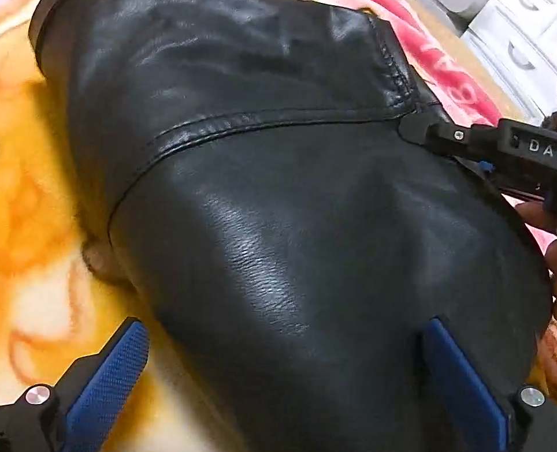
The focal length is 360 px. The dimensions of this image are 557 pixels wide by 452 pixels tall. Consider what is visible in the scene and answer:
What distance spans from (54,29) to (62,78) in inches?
1.68

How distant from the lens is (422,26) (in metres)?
0.50

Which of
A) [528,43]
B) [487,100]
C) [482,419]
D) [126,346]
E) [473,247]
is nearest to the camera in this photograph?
[482,419]

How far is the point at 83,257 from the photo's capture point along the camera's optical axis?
0.15 meters

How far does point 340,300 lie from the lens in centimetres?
10.8

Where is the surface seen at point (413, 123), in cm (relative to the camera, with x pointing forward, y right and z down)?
(17.3, 7.1, -5.4)

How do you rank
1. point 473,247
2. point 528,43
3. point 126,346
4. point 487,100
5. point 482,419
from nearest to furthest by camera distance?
point 482,419 → point 126,346 → point 473,247 → point 487,100 → point 528,43

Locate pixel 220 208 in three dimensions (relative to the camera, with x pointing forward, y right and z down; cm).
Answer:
(10.8, -1.8, -0.5)

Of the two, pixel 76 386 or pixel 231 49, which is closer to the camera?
pixel 76 386

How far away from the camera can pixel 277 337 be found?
3.84 inches

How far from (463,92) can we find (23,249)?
0.48 m

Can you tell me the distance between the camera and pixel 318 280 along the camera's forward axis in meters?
0.11

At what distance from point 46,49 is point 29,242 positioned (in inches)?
4.22

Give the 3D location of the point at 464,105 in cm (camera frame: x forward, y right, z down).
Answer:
(38.8, 23.6, -15.3)

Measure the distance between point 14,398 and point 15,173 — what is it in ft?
0.39

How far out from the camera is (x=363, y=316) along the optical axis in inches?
4.26

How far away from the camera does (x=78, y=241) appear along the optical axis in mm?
154

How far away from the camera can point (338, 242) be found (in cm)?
11.8

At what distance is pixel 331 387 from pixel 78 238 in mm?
135

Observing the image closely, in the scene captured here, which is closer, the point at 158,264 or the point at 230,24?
the point at 158,264

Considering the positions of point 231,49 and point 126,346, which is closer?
point 126,346

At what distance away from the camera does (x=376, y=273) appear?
0.12 m

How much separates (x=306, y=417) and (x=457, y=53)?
682 millimetres
